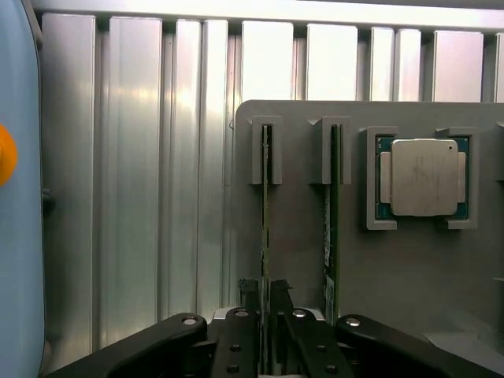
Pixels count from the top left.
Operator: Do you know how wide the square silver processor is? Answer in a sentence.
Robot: I'd estimate 1.5 inches.
